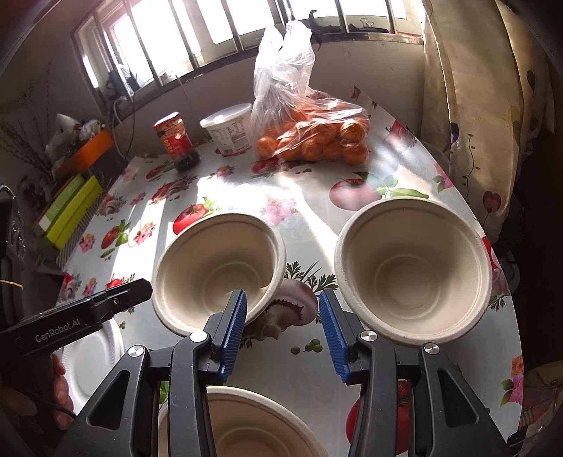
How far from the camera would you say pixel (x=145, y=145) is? Around 0.601 meters.
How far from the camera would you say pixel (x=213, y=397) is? Around 0.112 meters.
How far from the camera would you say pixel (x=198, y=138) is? Around 0.601 meters.
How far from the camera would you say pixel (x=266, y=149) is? Around 0.355 meters.
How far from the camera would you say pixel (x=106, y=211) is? Around 0.446 meters.
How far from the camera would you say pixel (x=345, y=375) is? Around 0.065 meters.
